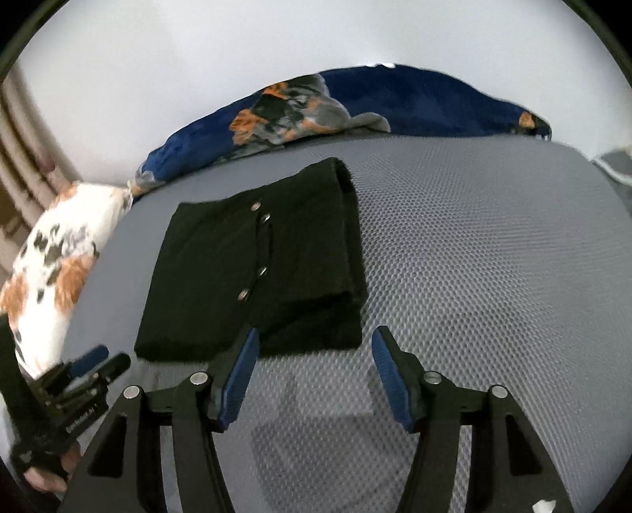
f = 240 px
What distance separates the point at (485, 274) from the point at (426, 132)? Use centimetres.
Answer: Approx. 26.9 cm
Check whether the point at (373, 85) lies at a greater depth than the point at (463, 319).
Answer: Yep
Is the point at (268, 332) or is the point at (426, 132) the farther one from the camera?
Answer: The point at (426, 132)
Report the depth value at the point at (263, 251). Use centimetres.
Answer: Approx. 21.8 cm
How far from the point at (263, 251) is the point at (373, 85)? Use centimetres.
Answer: Approx. 32.3 cm
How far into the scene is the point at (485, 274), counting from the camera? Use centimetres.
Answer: Approx. 18.0 cm
